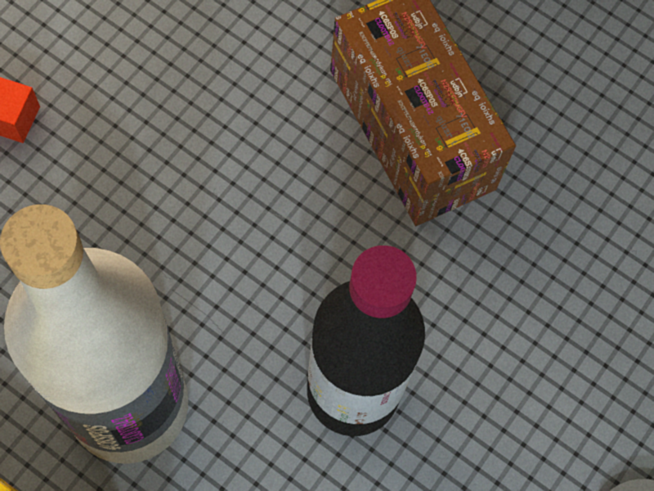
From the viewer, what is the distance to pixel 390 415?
731 mm

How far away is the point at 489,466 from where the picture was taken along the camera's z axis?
0.746m

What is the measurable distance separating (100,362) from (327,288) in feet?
0.846

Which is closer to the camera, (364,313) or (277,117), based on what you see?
(364,313)

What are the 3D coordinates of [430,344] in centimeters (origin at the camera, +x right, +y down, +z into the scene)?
(6.7, 6.4, 77.2)

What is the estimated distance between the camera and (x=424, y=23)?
2.521 feet

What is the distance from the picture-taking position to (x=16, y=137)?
80.1cm

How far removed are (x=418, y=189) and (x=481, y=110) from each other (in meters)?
0.064

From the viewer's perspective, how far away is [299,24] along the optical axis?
2.784 ft

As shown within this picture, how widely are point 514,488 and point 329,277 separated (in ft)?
0.592

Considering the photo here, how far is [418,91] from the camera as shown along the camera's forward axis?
75.1cm

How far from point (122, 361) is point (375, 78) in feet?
0.934

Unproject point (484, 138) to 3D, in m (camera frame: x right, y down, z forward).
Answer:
(0.099, -0.067, 0.742)

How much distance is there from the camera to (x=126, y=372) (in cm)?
56.2

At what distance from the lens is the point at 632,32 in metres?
0.858

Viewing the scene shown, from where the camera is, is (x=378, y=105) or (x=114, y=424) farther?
(x=378, y=105)

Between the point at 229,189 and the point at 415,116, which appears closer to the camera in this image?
the point at 415,116
